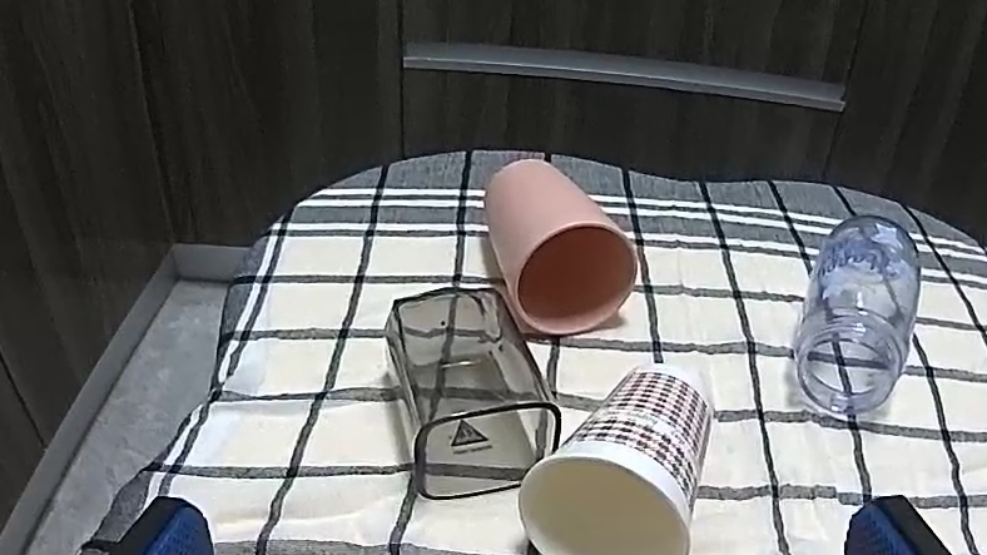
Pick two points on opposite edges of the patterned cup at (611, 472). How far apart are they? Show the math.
True size ≈ 6.4 cm
Edge pixels: (543, 460), (697, 489)
Apparent size = sqrt((697 - 543)^2 + (489 - 460)^2) = 157 px
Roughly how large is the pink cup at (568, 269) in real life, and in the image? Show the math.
True size ≈ 11.3 cm
Edge pixels: (536, 159), (586, 330)
Apparent size = sqrt((586 - 536)^2 + (330 - 159)^2) = 178 px
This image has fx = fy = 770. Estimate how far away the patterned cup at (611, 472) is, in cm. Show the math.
Depth = focal length * true size / apparent size = 770 * 6.4 / 157 = 31.4 cm
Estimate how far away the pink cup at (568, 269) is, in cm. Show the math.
Depth = focal length * true size / apparent size = 770 * 11.3 / 178 = 48.9 cm
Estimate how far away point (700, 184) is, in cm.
60.9
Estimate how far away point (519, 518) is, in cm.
34.7
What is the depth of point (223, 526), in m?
0.325
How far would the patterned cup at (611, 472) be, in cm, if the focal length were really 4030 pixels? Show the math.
Depth = focal length * true size / apparent size = 4030 * 6.4 / 157 = 164.3 cm
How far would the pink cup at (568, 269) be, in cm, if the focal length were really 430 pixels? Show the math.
Depth = focal length * true size / apparent size = 430 * 11.3 / 178 = 27.3 cm
